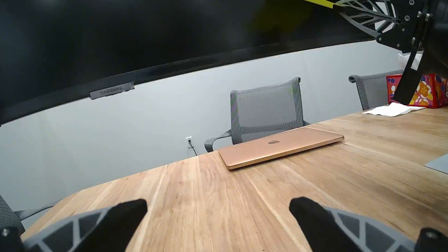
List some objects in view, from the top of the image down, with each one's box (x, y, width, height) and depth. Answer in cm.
gray mesh chair: [348, 71, 46, 39], 95.5 cm
gray mesh chair: [205, 77, 104, 75], 138.7 cm
white tissue: [362, 102, 63, 14], 74.3 cm
rose gold laptop: [218, 127, 126, 43], 59.4 cm

